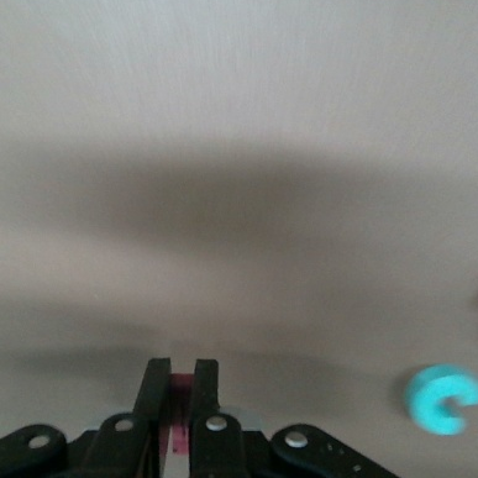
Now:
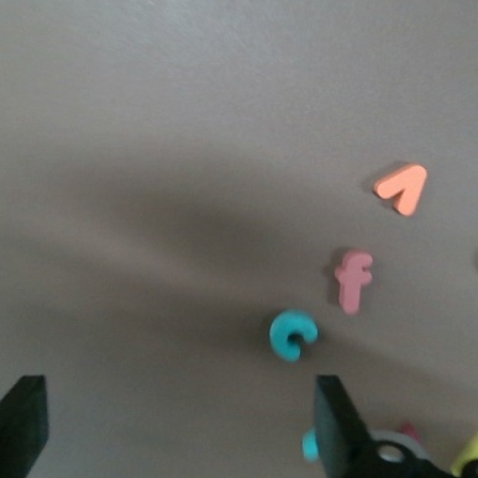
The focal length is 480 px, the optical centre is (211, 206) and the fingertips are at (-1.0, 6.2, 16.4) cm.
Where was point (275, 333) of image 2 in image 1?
[418, 402]
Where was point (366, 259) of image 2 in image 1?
out of view
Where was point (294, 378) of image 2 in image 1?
[465, 455]
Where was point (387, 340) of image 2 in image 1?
out of view
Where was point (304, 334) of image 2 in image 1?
[464, 396]
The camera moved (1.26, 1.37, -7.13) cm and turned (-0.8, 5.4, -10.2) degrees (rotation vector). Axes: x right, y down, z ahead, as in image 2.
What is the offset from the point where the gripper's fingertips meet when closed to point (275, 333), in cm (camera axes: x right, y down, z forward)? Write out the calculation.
Same point in image 1: (418, 402)
Lens distortion: small
Without the rotation = (418, 402) rotated by (0.8, -5.4, 10.2) degrees = (330, 417)
Parallax in y = 417 - 333 = 84 px
Pixels from centre = 417 - 206 = 211 px
Depth = (focal length * move down - pixels from centre * move ahead) / parallax = (480 * 1.37 - 211 * (-7.13)) / 84 = (657.6 - (-1504.43)) / 84 = 2162.03 / 84 = 25.7 cm
Right of the camera = (x - centre x) * depth / focal length = (275 - 211) * 25.7 / 480 = 3.4 cm
Down from the camera = (y - centre y) * depth / focal length = (333 - 206) * 25.7 / 480 = 6.8 cm
Offset = (right, down, depth) - fingertips = (3.4, 6.8, 25.7) - (-1.0, 6.2, 16.4) = (4.4, 0.6, 9.3) cm
Is that point where the fingertips would close? no
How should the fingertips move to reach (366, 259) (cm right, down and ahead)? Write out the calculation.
Same point in image 1: out of view, so can't triangulate
Estimated depth ~ 24.4 cm
Right of the camera = (x - centre x) * depth / focal length = (366 - 211) * 24.4 / 480 = 7.9 cm
Down from the camera = (y - centre y) * depth / focal length = (259 - 206) * 24.4 / 480 = 2.7 cm
Offset = (right, down, depth) - fingertips = (7.9, 2.7, 24.4) - (-1.0, 6.2, 16.4) = (8.9, -3.5, 8.0) cm
Is that point where the fingertips would close? no
